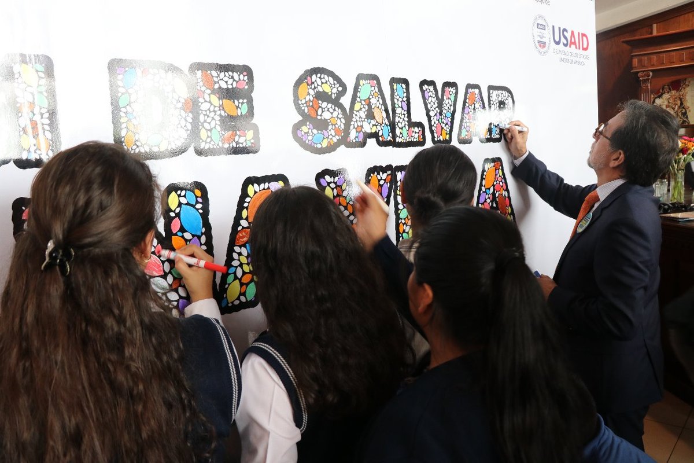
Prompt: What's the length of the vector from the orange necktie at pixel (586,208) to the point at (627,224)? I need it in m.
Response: 0.333 m

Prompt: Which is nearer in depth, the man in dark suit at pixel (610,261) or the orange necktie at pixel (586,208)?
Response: the man in dark suit

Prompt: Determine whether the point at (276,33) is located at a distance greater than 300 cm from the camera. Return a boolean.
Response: false

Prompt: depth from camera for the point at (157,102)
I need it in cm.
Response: 163.0 cm

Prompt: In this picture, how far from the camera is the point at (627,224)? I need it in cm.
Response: 178.3 cm

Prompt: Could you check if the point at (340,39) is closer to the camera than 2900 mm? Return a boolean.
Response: true

